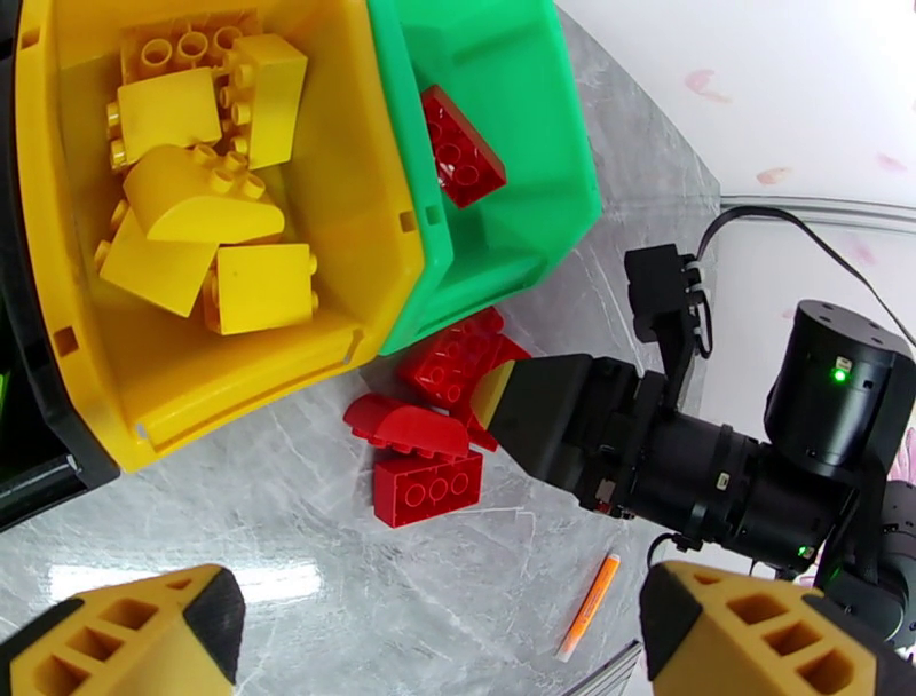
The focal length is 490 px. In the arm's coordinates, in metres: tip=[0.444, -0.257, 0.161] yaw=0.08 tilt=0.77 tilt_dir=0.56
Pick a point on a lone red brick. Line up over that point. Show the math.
Lone red brick: pixel (462, 144)
Spot straight below the gripper: (230, 426)
Offset right in the picture ≈ 0.107 m
Offset up in the picture ≈ 0.134 m
Picture right, in the arm's axes = (cos(yaw), sin(yaw)) = (cos(0.08), sin(0.08)) = (0.997, 0.080)
Picture up, in the arm's axes = (-sin(yaw), cos(yaw)) = (-0.080, 0.997)
Move = offset right · picture right + offset up · picture up = 0.107 · (0.997, 0.080) + 0.134 · (-0.080, 0.997) = (0.096, 0.142) m
Goal = tip + move = (0.444, -0.257) + (0.096, 0.142) = (0.540, -0.115) m
Distance to move = √(0.096² + 0.142²) = 0.171 m
Already lined up (within 0.02 m)? 0.171 ≥ 0.02, so no
